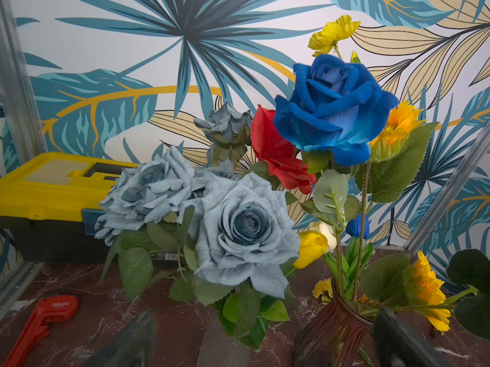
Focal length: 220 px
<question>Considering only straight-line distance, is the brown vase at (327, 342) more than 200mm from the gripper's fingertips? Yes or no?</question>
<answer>Yes.</answer>
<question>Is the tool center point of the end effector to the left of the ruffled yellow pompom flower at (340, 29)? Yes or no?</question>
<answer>Yes.</answer>
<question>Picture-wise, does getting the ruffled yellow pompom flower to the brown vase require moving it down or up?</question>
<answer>Down.</answer>
